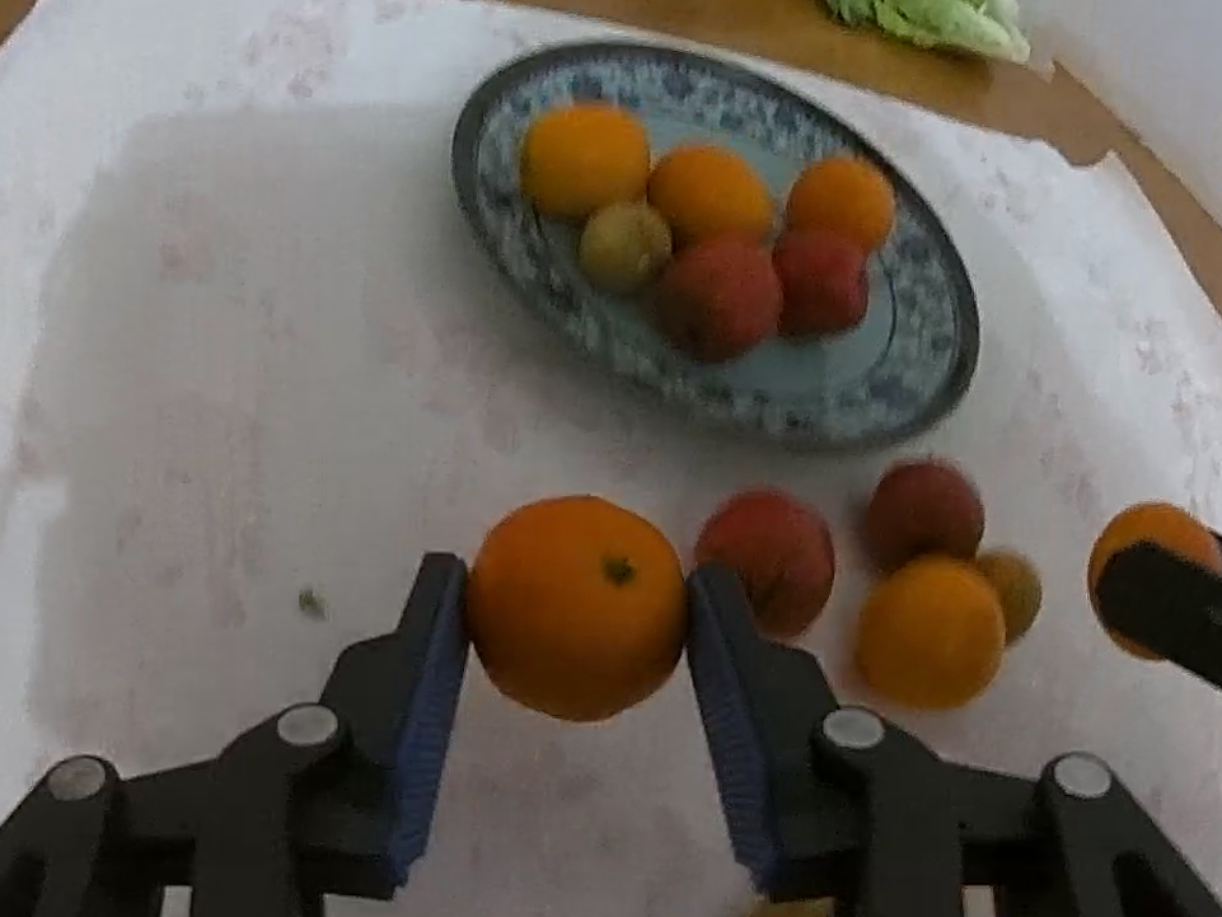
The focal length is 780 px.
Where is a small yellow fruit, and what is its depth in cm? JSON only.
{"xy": [627, 241], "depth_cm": 19.6}
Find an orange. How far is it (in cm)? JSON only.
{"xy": [577, 597], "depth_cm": 10.5}
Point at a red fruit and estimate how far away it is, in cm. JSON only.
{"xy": [768, 539], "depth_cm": 15.0}
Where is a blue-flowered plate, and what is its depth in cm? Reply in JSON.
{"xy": [889, 378], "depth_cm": 21.7}
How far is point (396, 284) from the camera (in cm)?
19.6
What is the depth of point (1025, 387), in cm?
24.9
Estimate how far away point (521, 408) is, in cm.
18.5
